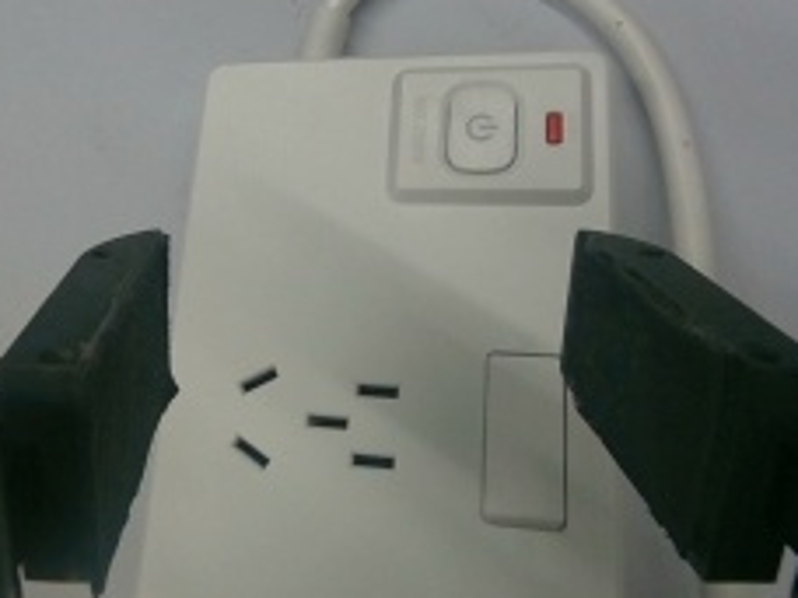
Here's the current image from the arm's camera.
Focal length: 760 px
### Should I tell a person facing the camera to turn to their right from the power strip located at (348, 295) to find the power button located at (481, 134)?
No.

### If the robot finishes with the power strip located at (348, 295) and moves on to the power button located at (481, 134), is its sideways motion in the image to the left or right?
Right.

